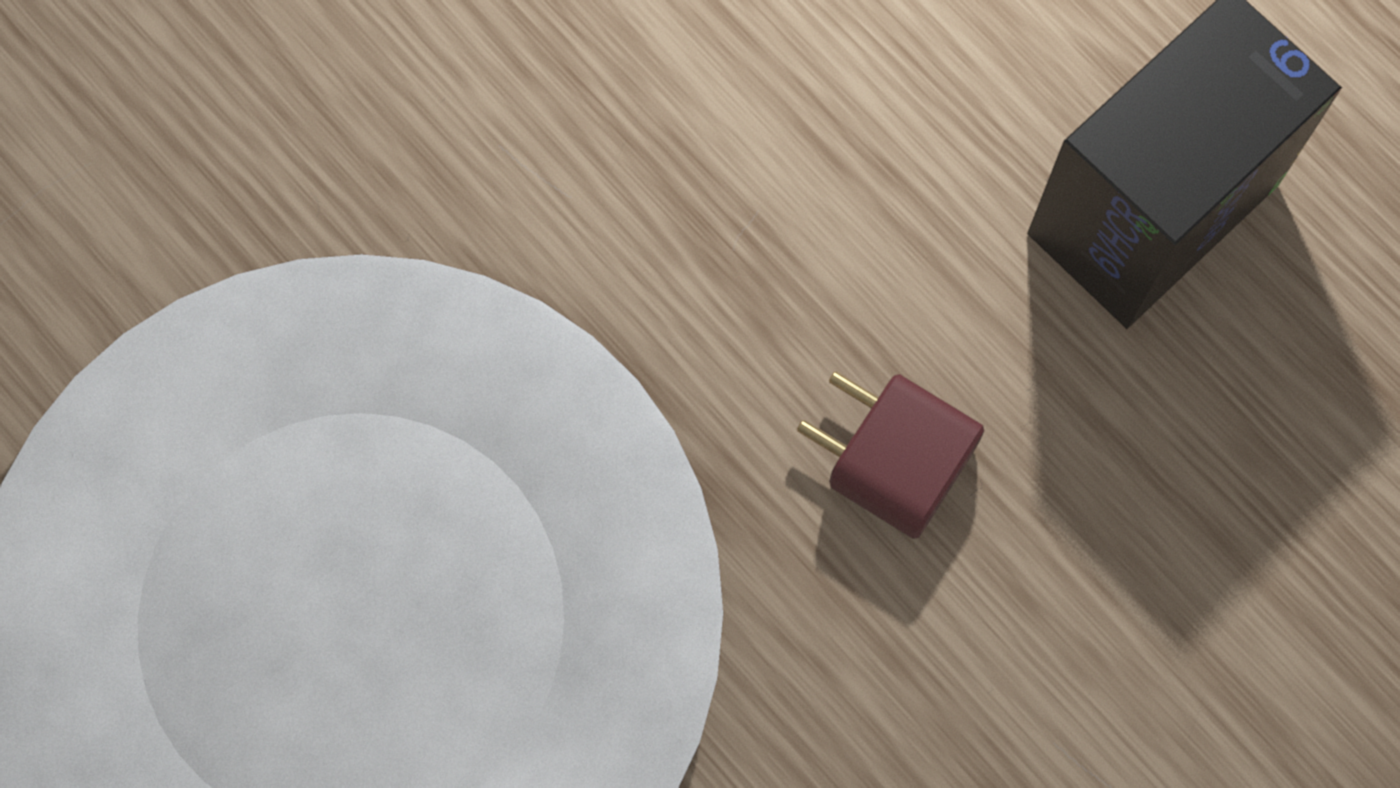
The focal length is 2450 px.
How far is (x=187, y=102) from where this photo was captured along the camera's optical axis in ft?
2.67

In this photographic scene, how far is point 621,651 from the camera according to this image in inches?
29.61

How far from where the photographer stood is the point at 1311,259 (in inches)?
31.49

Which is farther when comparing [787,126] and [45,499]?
[787,126]

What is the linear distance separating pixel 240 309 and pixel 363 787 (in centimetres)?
15.6

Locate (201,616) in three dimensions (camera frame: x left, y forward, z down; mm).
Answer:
(155, 761, 69)

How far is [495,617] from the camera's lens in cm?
76.1

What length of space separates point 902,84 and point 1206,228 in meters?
0.12

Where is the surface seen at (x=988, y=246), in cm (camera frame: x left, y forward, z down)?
(-9.4, 80.0, -4.8)

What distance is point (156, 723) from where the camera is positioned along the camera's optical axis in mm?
751

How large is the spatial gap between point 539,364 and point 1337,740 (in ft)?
0.90

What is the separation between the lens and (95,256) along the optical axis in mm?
798

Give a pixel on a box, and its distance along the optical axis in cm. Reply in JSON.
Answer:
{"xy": [1179, 157], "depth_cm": 72.1}

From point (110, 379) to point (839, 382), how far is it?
229 millimetres

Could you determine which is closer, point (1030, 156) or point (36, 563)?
point (36, 563)

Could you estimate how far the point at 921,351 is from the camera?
31.12 inches

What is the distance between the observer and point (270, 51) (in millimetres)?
818
